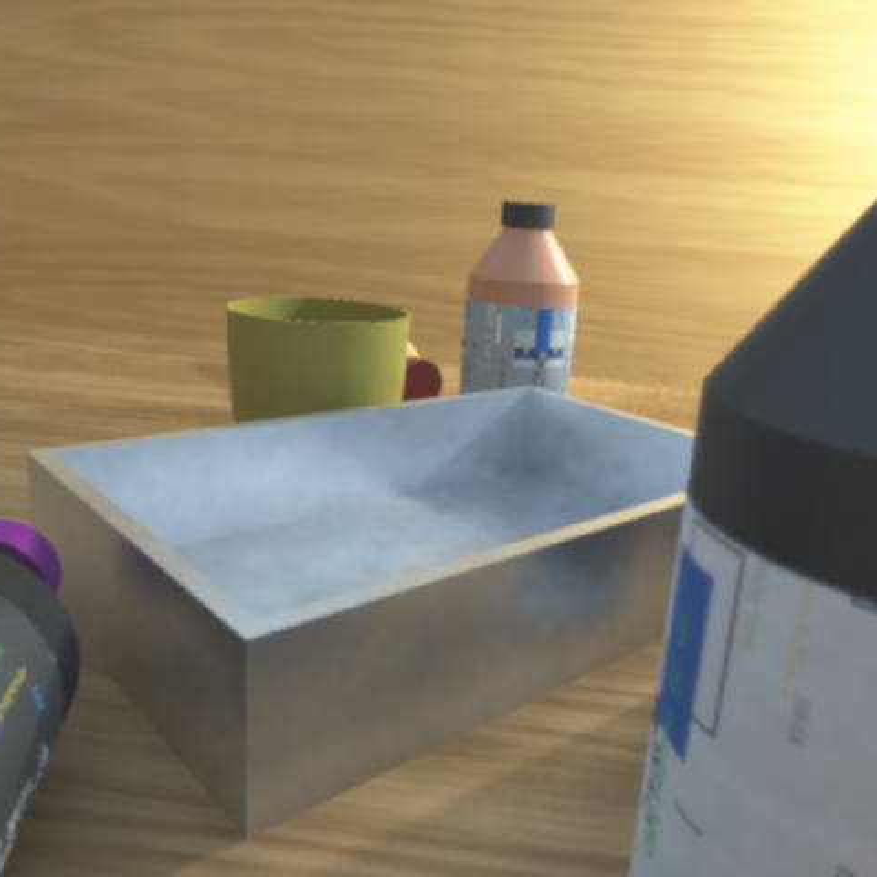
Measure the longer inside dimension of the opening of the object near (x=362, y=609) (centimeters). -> 21
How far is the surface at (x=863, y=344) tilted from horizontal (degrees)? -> 56
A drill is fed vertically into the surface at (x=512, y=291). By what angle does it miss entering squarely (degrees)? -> 89
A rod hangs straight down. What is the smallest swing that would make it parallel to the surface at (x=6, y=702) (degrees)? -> 25
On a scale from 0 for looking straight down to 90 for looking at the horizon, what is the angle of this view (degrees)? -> 74
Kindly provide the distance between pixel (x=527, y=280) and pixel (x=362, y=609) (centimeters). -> 30
